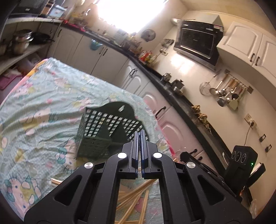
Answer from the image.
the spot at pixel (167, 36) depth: 1863 mm
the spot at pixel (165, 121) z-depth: 758 mm
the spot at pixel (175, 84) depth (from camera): 1258 mm
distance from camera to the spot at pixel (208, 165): 428 mm
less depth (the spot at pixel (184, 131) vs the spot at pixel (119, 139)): the spot at pixel (119, 139)
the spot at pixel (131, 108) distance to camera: 274 mm
